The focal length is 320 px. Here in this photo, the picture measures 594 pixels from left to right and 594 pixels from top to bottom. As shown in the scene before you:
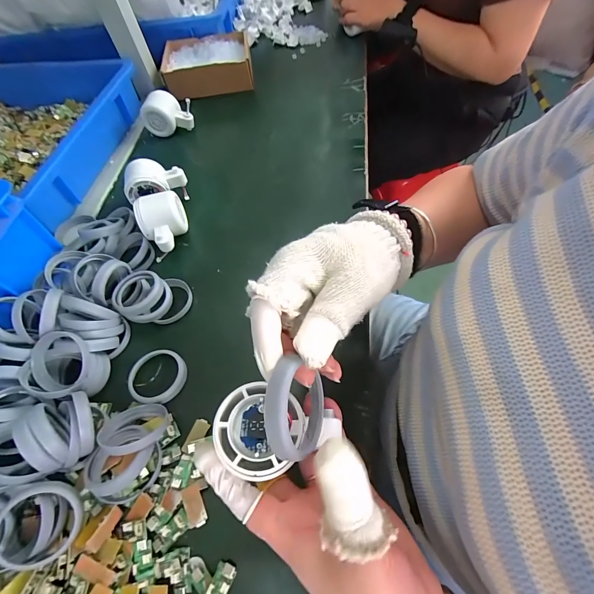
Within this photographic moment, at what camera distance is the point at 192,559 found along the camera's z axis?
260mm

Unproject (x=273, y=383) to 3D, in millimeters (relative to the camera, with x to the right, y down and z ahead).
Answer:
(-13, 47, 172)

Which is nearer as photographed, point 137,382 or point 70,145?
point 137,382

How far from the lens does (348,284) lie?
195 mm

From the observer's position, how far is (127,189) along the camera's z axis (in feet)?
1.48

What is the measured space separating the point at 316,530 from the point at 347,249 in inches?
6.60

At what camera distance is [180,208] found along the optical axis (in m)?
0.44

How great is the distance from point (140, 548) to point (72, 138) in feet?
1.73

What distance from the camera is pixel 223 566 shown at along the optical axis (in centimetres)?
25.1

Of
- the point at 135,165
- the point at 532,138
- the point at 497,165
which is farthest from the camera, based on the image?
the point at 135,165

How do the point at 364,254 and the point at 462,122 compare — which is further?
the point at 462,122

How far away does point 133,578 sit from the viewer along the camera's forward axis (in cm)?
25.8

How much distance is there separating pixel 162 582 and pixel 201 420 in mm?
123

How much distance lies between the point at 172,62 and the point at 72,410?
2.185 ft

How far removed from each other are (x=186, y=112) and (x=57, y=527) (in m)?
0.60

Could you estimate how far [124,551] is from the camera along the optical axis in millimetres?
267

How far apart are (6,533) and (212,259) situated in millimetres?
335

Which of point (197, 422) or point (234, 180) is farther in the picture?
point (234, 180)

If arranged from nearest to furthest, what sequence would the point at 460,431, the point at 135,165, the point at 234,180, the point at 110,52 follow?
the point at 460,431, the point at 135,165, the point at 234,180, the point at 110,52

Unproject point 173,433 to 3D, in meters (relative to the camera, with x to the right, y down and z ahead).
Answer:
(-0.121, 0.134, 0.313)

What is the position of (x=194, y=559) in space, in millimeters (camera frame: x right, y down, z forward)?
(-83, 214, 260)

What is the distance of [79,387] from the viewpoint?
31.3 centimetres

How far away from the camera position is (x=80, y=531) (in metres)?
0.27
